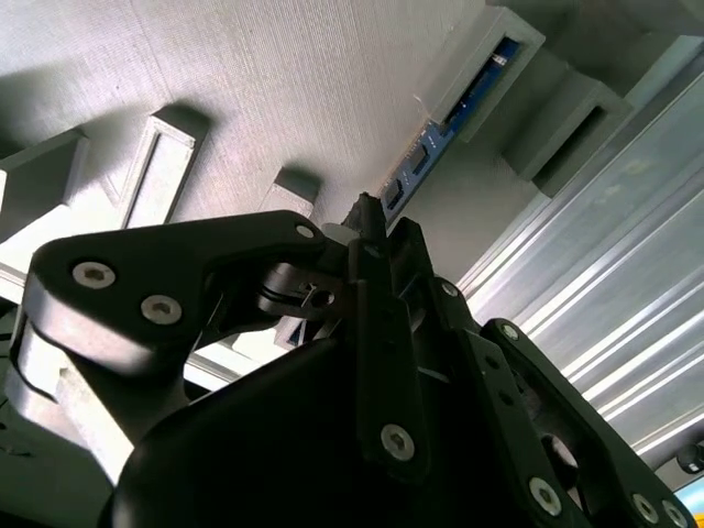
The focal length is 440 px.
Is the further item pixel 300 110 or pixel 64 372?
pixel 300 110

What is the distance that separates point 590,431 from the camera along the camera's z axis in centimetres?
9.2

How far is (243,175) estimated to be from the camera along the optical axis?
6.68 inches

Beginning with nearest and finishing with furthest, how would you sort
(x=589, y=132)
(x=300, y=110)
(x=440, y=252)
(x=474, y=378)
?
(x=474, y=378) → (x=589, y=132) → (x=300, y=110) → (x=440, y=252)

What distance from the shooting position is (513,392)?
0.087 m

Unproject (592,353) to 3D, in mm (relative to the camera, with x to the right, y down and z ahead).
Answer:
(123, 47, 220)

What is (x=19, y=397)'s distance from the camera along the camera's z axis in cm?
8.0

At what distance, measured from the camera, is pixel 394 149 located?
16.2cm

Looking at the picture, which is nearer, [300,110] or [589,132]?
[589,132]

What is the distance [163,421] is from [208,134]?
0.404 feet

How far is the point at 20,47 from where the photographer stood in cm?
14.8

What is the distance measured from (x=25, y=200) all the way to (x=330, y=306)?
0.386ft

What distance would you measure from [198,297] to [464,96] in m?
0.097

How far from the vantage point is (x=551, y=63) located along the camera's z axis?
0.144 meters

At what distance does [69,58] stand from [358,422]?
159mm

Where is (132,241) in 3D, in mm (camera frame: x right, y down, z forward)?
(-42, -4, 84)

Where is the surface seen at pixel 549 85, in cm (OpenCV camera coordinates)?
(6.8, -6.0, 14.7)

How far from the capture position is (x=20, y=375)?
78 mm

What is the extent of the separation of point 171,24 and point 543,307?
19.1 cm

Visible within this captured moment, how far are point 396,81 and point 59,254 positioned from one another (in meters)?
0.117

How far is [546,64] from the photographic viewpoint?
0.474ft

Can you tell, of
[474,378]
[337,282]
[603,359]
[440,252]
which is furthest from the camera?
[603,359]

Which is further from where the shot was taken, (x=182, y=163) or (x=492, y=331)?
(x=182, y=163)
